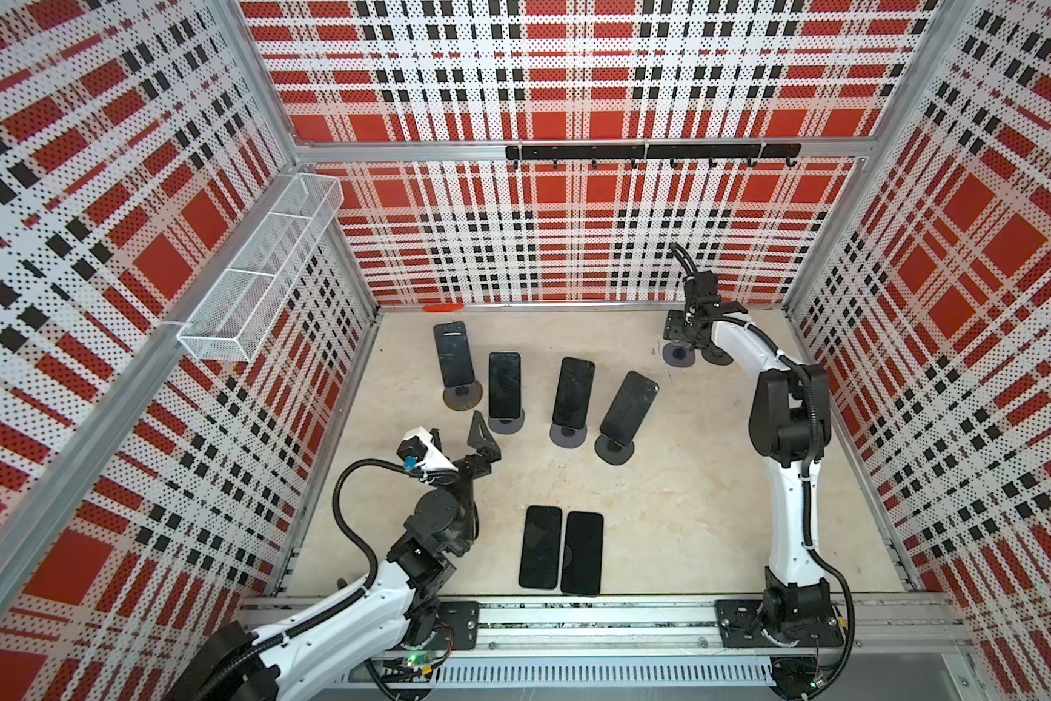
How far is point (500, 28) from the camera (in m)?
0.761
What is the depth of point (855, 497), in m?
0.928
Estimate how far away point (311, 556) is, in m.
0.840
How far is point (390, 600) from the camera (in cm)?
56.0
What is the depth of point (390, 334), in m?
1.188
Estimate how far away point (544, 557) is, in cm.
81.7
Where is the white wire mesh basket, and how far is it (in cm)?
(226, 319), 69.5 cm
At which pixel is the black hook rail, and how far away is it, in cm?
(553, 153), 89.0 cm
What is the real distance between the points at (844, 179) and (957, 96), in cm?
24.1
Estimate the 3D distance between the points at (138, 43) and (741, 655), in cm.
126.2
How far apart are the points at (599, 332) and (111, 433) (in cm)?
92.2
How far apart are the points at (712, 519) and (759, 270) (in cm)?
67.5
